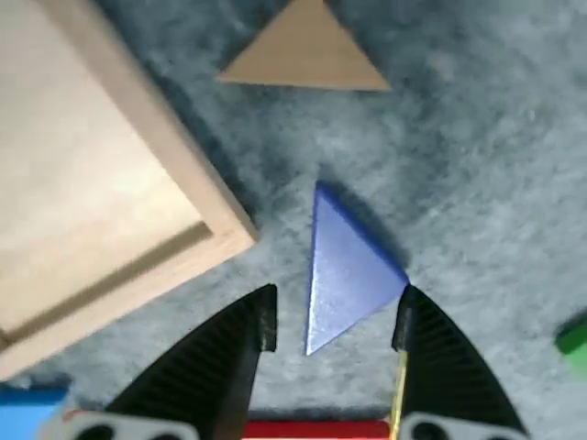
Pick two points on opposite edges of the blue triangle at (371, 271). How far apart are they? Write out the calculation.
True size ≈ 3.2 cm
Endpoints: (310, 268), (405, 274)
Size in pixels = √((405 − 310)² + (274 − 268)²) = 95 px
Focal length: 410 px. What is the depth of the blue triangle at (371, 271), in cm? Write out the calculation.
Distance = focal length × true size ÷ size in pixels = 410 × 3.2 ÷ 95 = 13.8 cm
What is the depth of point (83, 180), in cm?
13.4
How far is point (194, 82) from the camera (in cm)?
12.3
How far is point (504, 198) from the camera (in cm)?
13.6
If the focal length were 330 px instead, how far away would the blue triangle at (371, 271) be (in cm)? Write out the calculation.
Distance = focal length × true size ÷ size in pixels = 330 × 3.2 ÷ 95 = 11.1 cm
